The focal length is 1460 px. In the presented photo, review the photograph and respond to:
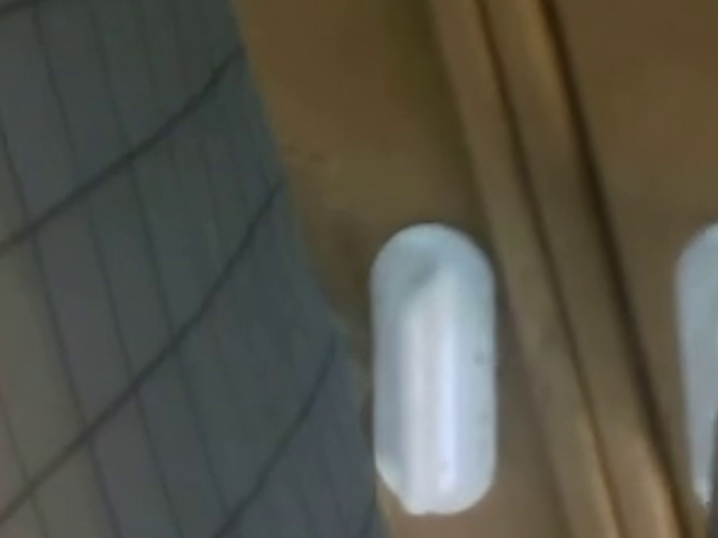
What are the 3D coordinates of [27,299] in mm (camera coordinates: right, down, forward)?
(-50, 5, 222)

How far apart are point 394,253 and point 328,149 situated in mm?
16

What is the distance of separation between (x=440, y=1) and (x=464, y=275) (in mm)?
34

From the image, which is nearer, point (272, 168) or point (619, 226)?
point (619, 226)

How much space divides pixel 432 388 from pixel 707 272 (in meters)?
0.037

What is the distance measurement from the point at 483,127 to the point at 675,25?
0.084 feet

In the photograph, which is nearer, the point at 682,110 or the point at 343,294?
the point at 682,110

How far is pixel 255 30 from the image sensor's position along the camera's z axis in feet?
0.606

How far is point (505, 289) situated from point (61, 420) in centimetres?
8.1

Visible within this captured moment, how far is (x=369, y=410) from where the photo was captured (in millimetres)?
197

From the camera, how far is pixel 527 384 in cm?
18.5

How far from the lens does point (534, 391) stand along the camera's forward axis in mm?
183

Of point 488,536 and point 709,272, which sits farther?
point 488,536

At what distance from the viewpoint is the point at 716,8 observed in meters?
0.162

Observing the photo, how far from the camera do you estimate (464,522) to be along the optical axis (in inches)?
7.62

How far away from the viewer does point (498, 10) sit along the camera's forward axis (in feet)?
0.558

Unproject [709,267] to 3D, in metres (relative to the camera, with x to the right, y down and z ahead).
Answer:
(0.040, 0.000, 0.166)

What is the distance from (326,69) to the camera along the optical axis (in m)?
0.182

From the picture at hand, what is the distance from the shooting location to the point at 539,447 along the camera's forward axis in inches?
7.33

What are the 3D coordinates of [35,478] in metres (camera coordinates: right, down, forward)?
(-0.051, 0.033, 0.231)

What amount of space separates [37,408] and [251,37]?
75 millimetres
